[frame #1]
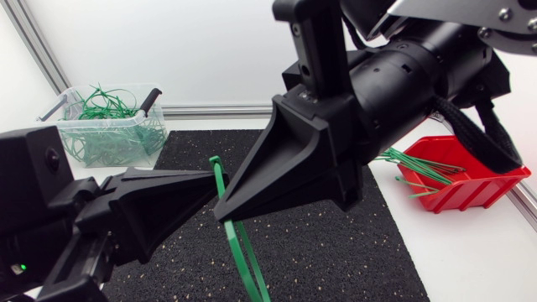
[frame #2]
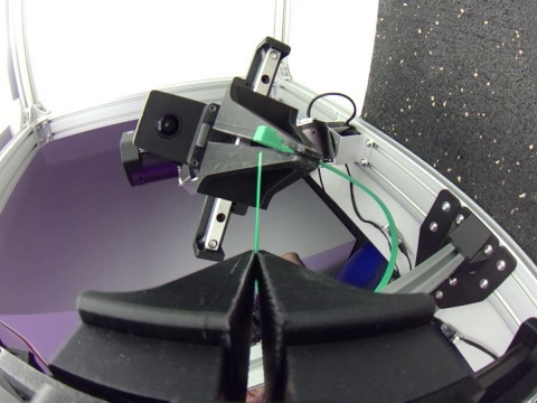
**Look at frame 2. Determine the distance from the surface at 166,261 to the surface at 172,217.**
It comes to 1.3 feet.

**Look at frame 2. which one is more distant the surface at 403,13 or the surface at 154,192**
the surface at 154,192

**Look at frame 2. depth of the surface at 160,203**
Close to 6.3 feet.

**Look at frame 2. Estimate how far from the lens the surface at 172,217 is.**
About 5.9 feet from the camera.

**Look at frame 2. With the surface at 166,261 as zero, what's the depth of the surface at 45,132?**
That's about -3.4 feet.

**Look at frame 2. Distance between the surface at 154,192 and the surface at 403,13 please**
Estimated: 6.9 feet.

